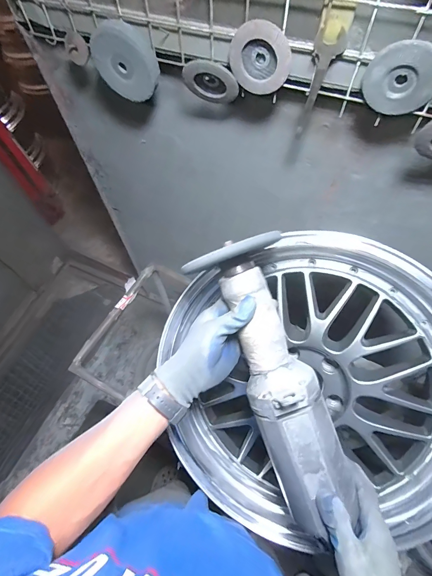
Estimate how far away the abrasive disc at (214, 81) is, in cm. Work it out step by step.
Edge pixels: (183, 67), (238, 94)
True size ~ 10.8 cm
Apparent size = sqrt((238 - 183)**2 + (94 - 67)**2) = 61 px
Focal length ~ 310 px
Distance = focal length * true size / apparent size = 310 * 10.8 / 61 = 54.9 cm
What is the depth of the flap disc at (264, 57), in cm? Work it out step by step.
Edge pixels: (260, 19), (260, 95)
True size ~ 11.7 cm
Apparent size = 95 - 19 = 76 px
Distance = focal length * true size / apparent size = 310 * 11.7 / 76 = 47.7 cm
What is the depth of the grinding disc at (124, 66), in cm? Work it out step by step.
Edge pixels: (124, 22), (125, 98)
True size ~ 13.6 cm
Apparent size = sqrt((125 - 124)**2 + (98 - 22)**2) = 76 px
Distance = focal length * true size / apparent size = 310 * 13.6 / 76 = 55.5 cm
